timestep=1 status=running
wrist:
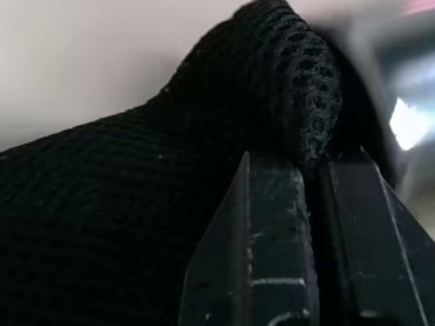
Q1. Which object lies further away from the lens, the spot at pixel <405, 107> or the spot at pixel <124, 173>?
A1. The spot at pixel <124, 173>.

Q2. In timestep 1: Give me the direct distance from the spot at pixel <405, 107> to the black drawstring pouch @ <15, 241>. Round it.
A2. About 8 cm.

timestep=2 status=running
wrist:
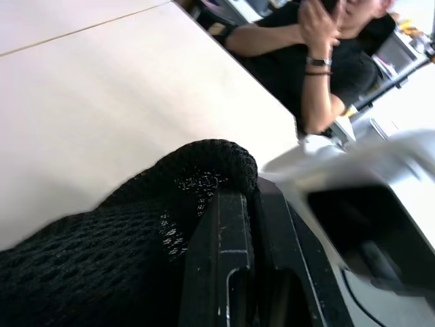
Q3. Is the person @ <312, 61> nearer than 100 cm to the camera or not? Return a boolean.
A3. True

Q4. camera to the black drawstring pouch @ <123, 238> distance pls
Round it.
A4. About 9 cm.

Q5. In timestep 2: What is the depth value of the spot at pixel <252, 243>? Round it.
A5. About 7 cm.

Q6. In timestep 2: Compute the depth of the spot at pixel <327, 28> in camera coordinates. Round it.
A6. About 68 cm.

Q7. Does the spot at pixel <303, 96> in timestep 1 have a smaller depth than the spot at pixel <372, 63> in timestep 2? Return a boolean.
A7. True

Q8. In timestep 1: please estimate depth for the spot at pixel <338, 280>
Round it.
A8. About 6 cm.

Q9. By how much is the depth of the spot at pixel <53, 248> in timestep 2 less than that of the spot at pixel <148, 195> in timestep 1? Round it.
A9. 2 cm.

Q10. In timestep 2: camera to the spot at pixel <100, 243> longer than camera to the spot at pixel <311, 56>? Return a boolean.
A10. False

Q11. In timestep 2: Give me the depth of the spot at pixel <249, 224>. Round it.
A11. About 7 cm.

